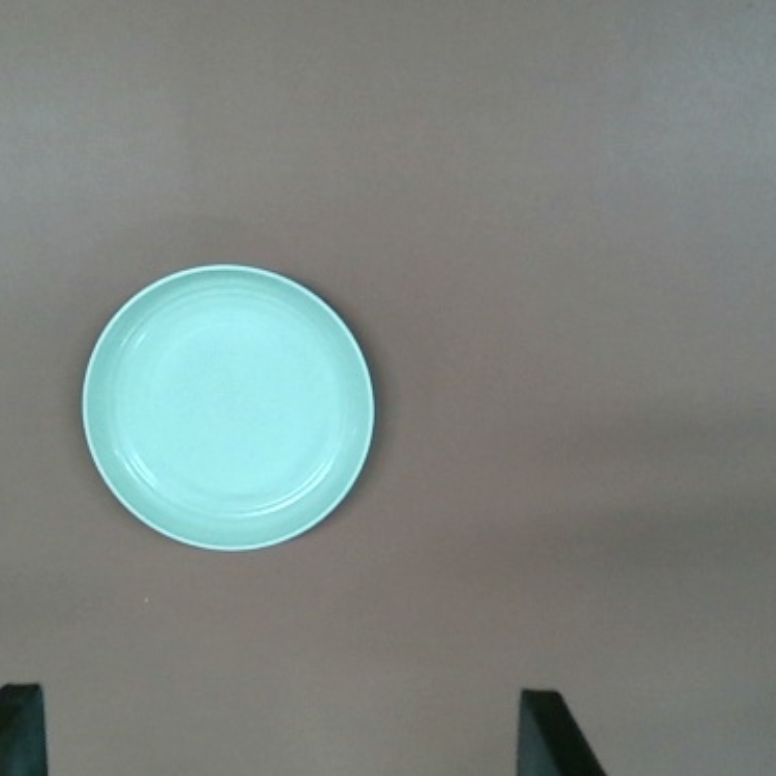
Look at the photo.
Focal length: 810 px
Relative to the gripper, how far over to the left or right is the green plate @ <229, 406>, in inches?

2.5 inches left, more or less.

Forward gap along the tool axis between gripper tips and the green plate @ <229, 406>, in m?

0.408 meters or so.

